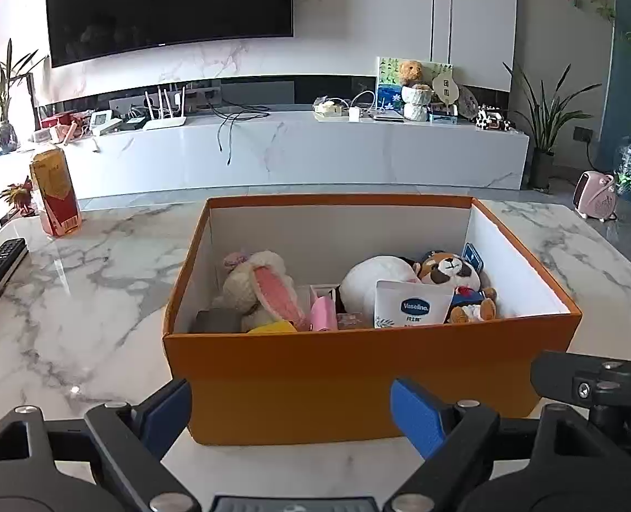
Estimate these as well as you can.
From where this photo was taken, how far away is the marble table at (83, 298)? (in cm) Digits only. 45
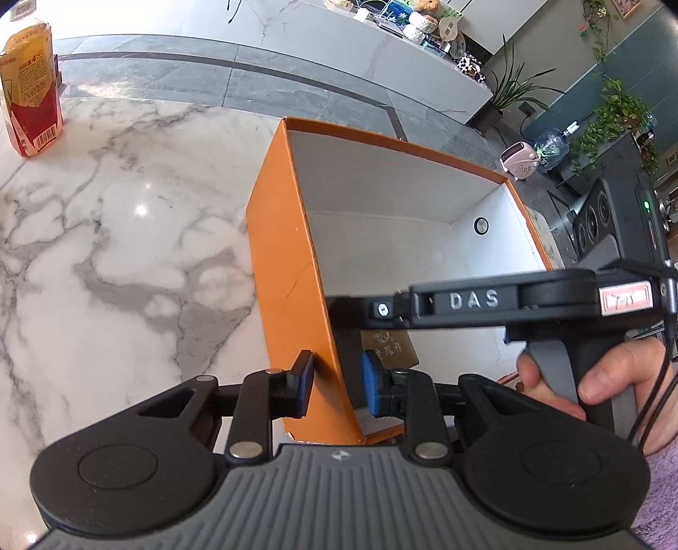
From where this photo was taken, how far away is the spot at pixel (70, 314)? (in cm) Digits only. 18
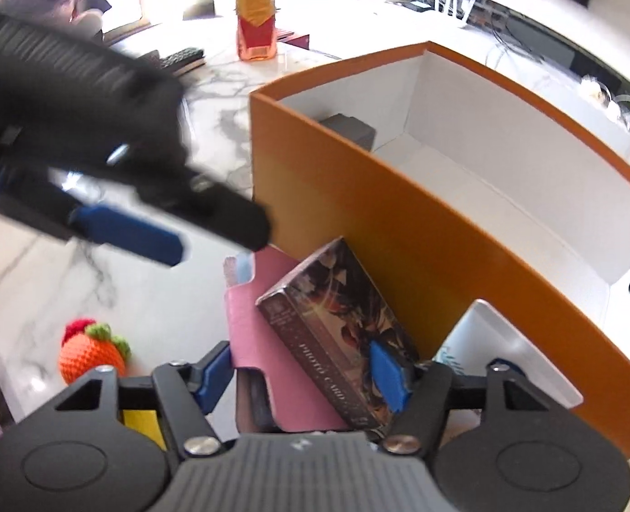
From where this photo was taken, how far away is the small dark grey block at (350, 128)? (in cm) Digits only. 23
